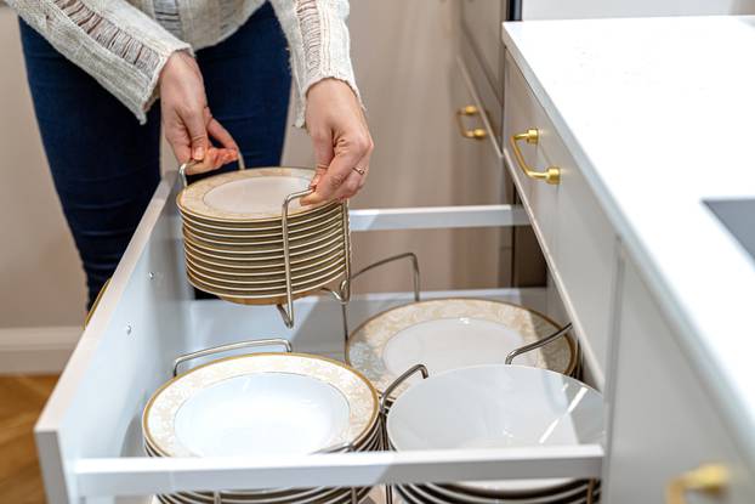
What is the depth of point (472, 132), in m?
1.687
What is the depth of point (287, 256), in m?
1.007
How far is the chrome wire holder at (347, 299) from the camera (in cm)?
112.6
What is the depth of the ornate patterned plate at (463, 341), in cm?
121.2
